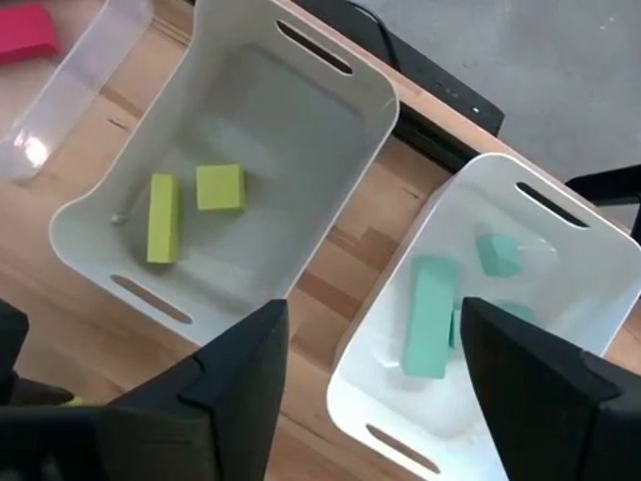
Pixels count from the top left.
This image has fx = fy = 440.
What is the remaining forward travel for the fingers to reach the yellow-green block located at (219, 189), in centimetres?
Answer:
20.6 centimetres.
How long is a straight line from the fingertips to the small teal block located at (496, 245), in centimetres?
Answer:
It measures 26.5 centimetres.
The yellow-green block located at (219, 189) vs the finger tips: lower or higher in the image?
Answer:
The yellow-green block located at (219, 189) is higher in the image.
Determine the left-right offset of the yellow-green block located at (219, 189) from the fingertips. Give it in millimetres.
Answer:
It comes to 96 millimetres to the left.
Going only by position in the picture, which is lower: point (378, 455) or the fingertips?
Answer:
Point (378, 455) is lower in the picture.
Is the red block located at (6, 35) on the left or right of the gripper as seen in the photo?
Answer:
Confirmed: left.
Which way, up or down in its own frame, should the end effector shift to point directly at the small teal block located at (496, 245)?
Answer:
Shift down.
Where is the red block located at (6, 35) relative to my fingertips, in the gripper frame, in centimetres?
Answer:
The gripper should go 25.2 centimetres to the left, 8.6 centimetres up and 24.5 centimetres forward.
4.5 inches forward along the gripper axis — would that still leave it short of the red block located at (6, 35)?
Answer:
Yes.
